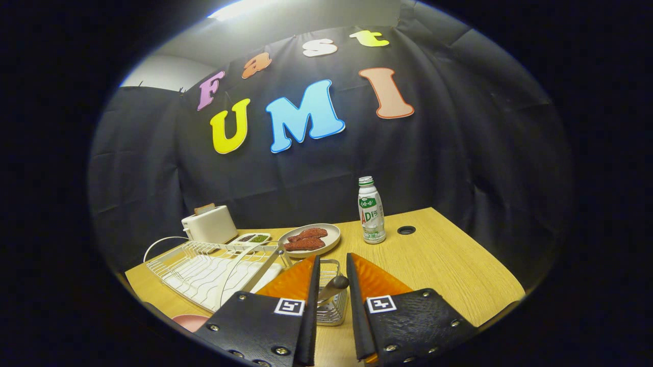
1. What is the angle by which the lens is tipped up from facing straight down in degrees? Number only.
85
